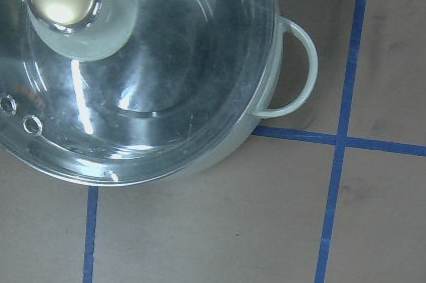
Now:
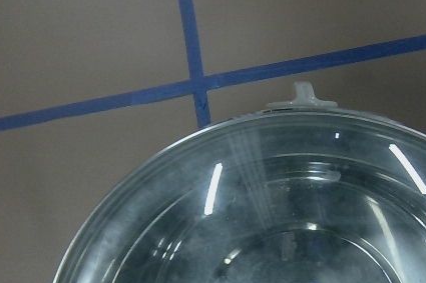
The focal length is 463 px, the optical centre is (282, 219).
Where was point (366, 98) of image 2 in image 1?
out of view
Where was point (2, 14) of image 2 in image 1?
out of view
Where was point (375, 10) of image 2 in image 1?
out of view
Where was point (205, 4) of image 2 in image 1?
out of view
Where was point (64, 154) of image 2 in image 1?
out of view
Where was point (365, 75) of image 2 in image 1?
out of view
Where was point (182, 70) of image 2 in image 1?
out of view
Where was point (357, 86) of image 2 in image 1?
out of view
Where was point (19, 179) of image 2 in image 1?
out of view
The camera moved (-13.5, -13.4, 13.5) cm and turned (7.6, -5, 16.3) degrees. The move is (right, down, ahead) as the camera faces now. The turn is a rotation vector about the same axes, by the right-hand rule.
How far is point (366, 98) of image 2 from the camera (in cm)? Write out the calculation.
Same point in image 1: out of view, so can't triangulate
Depth by eye ≈ 33.0 cm
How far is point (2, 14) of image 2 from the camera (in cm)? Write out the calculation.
Same point in image 1: out of view, so can't triangulate
Depth by eye ≈ 34.5 cm
